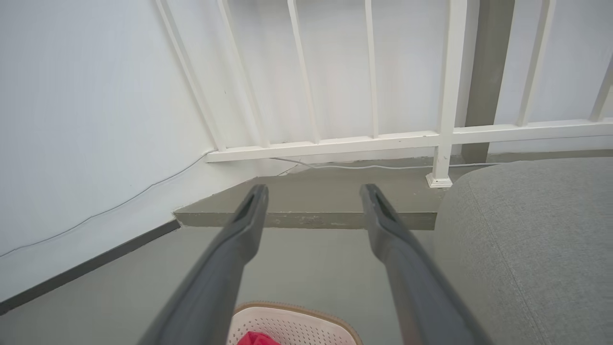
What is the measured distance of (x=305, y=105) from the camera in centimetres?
96.9

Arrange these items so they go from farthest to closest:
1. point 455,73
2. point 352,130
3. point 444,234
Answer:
point 352,130 → point 455,73 → point 444,234

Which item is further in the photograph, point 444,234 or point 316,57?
point 316,57

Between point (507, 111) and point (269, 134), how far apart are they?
34.27 inches

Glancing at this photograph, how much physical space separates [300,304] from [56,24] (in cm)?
97.3

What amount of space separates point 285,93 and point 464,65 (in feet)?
2.14

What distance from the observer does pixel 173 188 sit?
89.4 cm

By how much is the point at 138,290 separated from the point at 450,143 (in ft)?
3.49

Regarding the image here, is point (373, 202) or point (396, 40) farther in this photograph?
point (396, 40)

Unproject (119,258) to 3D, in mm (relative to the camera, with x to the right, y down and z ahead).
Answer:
(-711, 330, 866)

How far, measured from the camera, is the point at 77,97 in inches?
25.80

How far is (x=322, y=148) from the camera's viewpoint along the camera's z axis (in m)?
0.78

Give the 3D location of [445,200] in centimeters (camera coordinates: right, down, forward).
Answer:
(26.5, 5.4, 44.6)

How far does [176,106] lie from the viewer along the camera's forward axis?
0.80 m

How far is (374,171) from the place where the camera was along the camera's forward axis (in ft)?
2.96

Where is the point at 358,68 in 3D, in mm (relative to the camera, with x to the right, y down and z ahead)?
(191, -383, 859)

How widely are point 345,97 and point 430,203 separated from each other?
50.4cm

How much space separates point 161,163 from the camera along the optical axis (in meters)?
0.84

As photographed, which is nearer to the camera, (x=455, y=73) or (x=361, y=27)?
(x=455, y=73)

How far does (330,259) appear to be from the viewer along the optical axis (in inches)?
26.94

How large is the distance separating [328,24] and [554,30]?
0.66 meters

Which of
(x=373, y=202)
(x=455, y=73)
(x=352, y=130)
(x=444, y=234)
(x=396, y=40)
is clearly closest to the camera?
(x=373, y=202)

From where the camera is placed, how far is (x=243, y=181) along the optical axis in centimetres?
104.3
